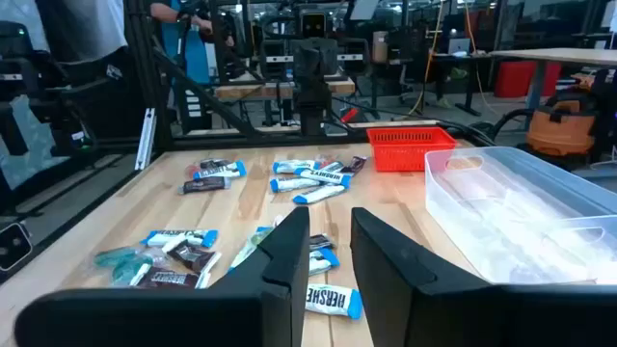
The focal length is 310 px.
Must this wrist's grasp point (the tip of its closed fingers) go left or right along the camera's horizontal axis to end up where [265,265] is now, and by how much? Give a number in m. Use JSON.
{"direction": "left", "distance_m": 0.019}

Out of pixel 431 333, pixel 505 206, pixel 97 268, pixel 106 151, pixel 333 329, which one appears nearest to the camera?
pixel 431 333

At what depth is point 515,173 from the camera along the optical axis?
487 millimetres

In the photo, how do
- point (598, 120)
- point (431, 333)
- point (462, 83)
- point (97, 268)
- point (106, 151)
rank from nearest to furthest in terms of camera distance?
point (431, 333)
point (97, 268)
point (106, 151)
point (598, 120)
point (462, 83)

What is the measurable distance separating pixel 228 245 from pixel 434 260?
360 mm

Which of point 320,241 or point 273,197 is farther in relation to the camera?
point 273,197

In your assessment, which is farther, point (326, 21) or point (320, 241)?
point (326, 21)

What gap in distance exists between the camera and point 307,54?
20.08 inches

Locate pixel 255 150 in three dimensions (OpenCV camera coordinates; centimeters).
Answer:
(-12.0, -4.8, 73.2)

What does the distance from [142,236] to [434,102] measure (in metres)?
4.185

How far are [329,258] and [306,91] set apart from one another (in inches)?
17.22

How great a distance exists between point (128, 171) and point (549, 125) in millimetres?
3043

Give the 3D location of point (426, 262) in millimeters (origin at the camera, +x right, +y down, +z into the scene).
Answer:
(26, 20, 67)

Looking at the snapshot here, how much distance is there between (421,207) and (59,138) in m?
0.820

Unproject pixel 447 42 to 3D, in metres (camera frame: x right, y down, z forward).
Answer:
(1.650, -1.513, 3.662)

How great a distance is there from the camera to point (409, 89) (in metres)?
3.840

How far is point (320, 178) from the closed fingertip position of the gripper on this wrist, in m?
0.429

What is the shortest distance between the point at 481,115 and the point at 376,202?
11.856ft

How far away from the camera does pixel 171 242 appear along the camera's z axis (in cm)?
39.1

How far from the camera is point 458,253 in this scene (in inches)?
14.25

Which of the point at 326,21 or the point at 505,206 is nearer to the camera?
the point at 505,206

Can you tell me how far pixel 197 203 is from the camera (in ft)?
1.655

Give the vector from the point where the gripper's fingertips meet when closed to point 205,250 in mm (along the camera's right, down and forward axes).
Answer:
(-137, 79, 279)

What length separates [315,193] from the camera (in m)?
0.496

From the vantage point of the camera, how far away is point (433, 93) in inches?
156.76

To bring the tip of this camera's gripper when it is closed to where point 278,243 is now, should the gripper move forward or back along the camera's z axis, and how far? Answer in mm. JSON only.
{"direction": "back", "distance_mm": 32}

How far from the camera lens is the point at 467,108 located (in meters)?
3.773
